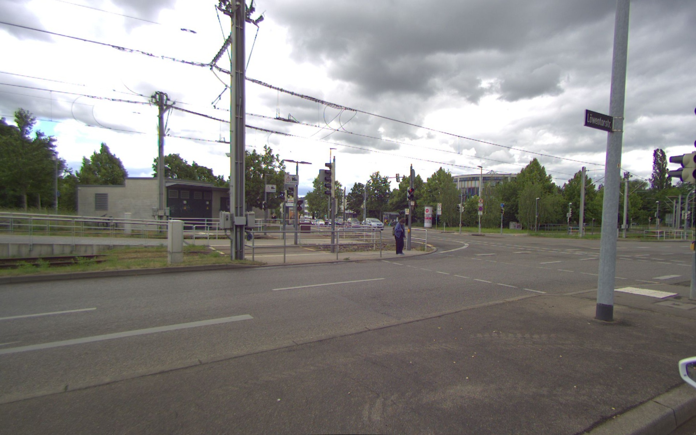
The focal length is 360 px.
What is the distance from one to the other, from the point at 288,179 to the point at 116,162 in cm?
3396

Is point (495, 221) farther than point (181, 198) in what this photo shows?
Yes

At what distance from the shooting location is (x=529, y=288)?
305 inches

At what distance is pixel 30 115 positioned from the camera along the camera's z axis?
25298 millimetres

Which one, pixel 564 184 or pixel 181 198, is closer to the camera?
pixel 181 198

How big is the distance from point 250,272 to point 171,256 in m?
2.65

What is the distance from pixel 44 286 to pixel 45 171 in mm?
24431

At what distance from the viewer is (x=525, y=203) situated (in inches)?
2162

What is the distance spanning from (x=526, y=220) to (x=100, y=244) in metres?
56.1

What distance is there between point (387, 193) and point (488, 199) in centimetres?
2534

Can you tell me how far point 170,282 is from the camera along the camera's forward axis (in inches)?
302

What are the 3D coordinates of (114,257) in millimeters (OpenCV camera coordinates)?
(-7165, 1083, 10810)

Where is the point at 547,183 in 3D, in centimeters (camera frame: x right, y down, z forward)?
(3547, -634, 6430)

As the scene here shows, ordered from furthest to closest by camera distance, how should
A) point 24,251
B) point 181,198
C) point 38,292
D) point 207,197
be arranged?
point 207,197
point 181,198
point 24,251
point 38,292

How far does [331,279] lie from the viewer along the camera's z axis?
27.6 feet

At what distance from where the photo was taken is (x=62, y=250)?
43.7ft

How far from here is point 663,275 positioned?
32.4 ft

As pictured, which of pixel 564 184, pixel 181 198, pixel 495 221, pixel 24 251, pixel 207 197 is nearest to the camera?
pixel 24 251

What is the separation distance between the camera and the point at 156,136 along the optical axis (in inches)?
862

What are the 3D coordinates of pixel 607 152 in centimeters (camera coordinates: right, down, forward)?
(356, -91, 493)

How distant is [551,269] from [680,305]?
4.28 meters

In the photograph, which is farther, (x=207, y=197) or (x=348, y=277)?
(x=207, y=197)

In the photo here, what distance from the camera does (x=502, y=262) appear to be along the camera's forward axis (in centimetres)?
1210
